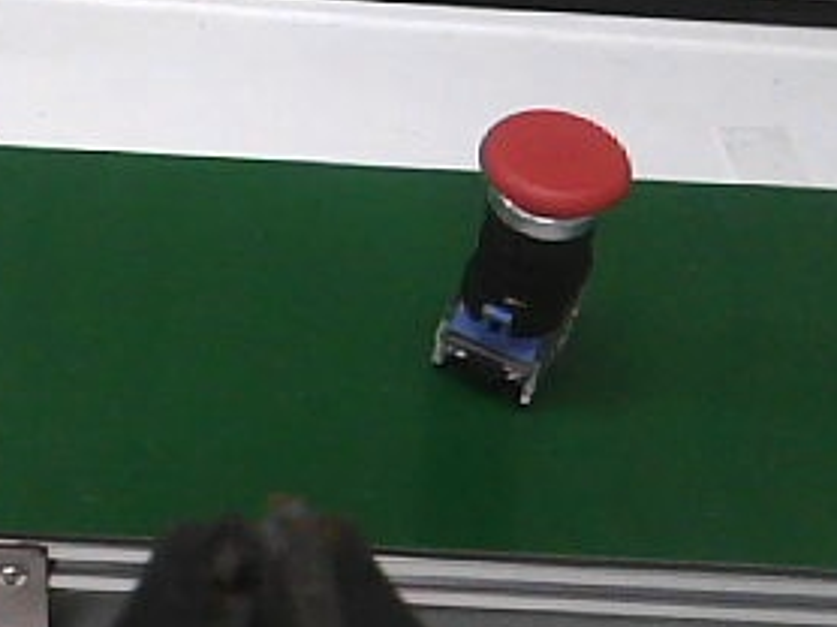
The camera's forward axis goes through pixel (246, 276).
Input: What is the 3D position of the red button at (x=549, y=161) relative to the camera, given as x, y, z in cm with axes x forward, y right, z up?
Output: [36.2, 7.4, 2.8]
